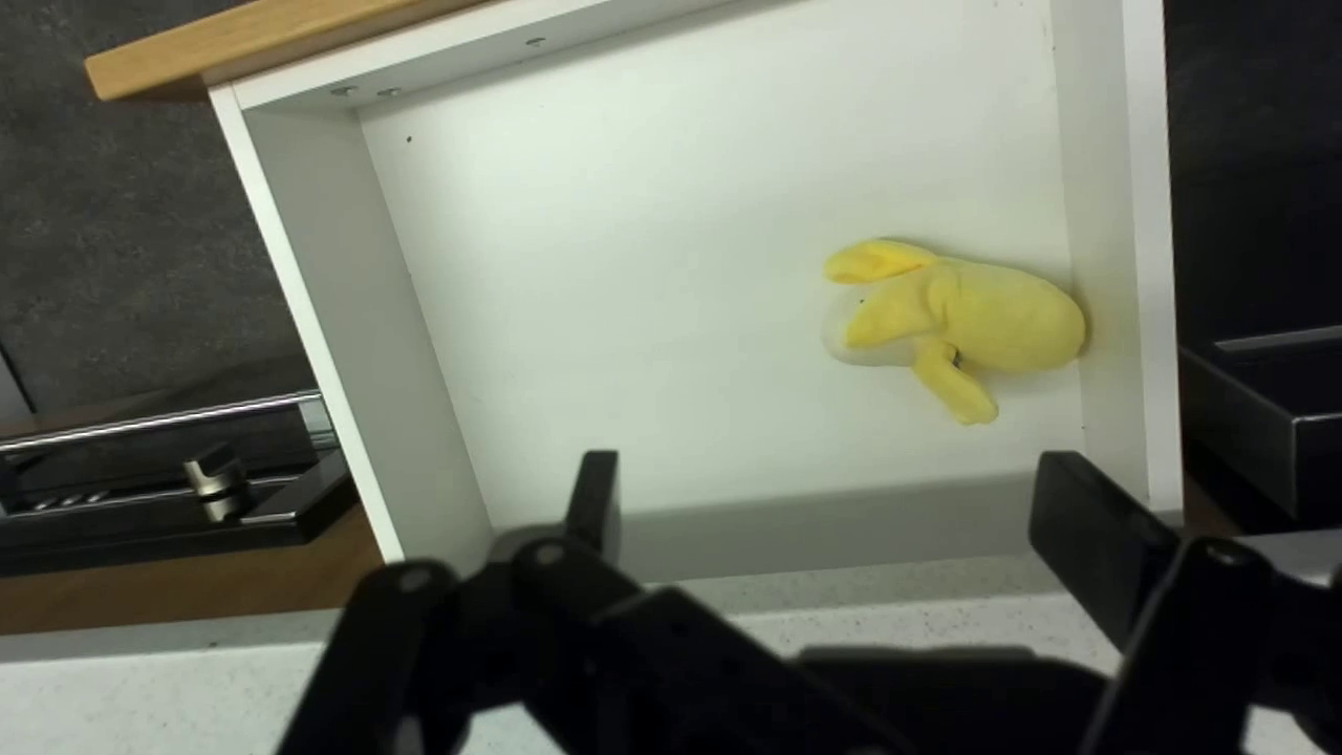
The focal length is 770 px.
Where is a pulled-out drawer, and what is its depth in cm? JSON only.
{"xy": [629, 262], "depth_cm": 44.1}
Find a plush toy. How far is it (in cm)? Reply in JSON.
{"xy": [1005, 317], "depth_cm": 36.5}
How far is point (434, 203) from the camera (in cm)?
45.5
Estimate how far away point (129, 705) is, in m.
0.418
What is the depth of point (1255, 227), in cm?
100.1
